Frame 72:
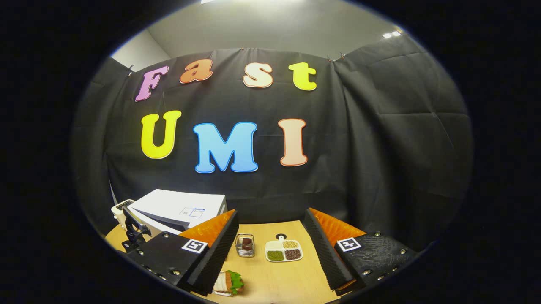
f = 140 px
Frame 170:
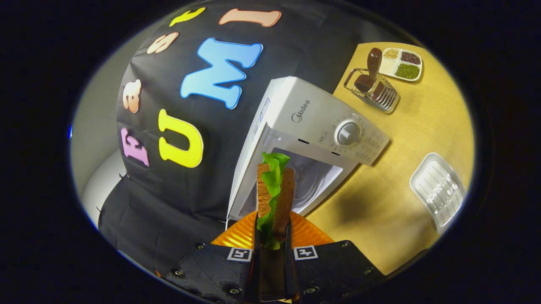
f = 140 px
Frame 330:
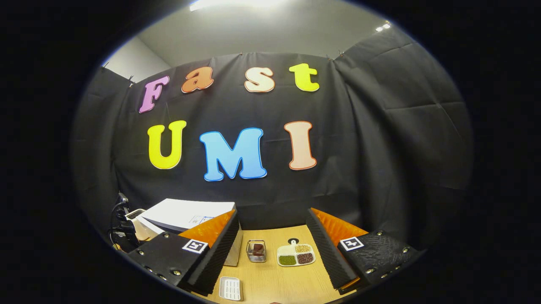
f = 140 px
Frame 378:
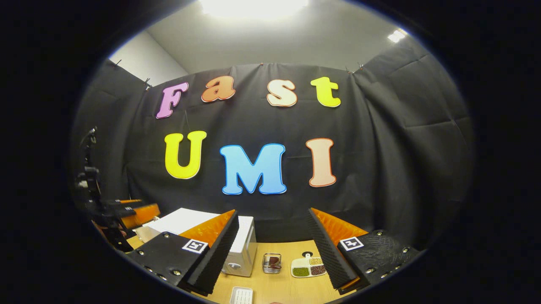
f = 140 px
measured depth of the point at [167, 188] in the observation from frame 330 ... 62.3cm.
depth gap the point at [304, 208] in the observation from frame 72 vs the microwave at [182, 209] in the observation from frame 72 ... 37.3cm.
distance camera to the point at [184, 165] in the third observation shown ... 64.8cm.
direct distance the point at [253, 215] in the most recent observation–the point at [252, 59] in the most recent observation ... 214.0cm.
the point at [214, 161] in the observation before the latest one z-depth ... 67.4cm.
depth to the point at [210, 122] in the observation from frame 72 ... 65.2cm.
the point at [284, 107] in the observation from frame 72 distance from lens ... 73.3cm.
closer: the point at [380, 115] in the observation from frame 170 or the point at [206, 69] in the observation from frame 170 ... The point at [380, 115] in the observation from frame 170.
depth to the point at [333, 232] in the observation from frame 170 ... 27.5cm.
